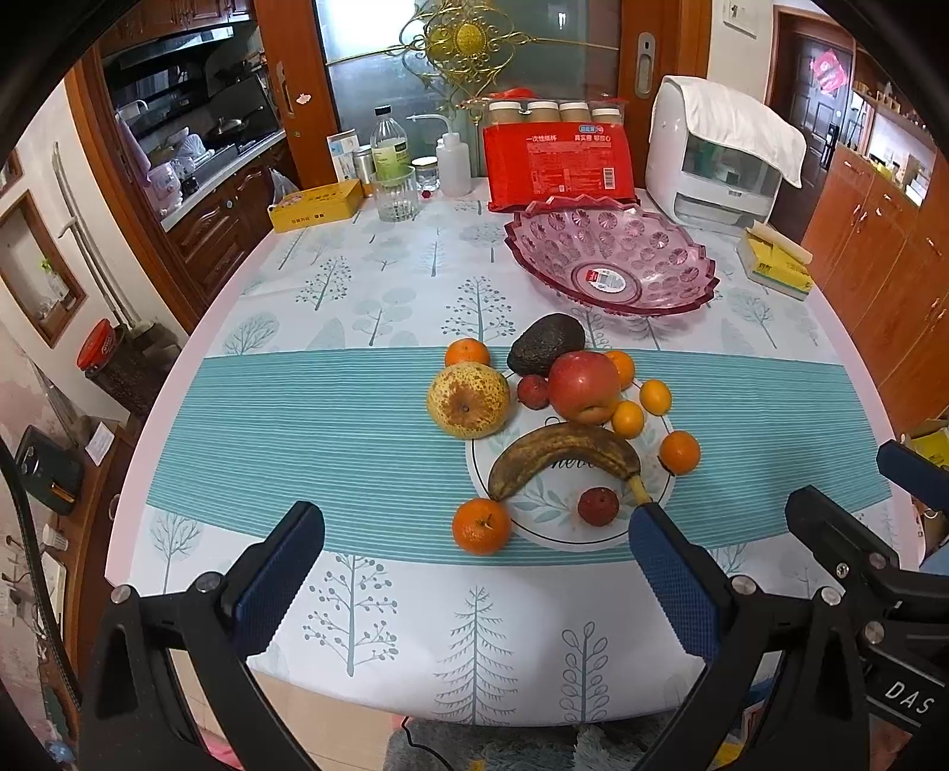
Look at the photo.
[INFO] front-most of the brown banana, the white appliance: The brown banana.
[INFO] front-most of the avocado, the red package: The avocado.
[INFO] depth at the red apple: 294 mm.
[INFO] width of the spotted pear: 70 mm.
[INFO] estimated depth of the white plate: 282 mm.
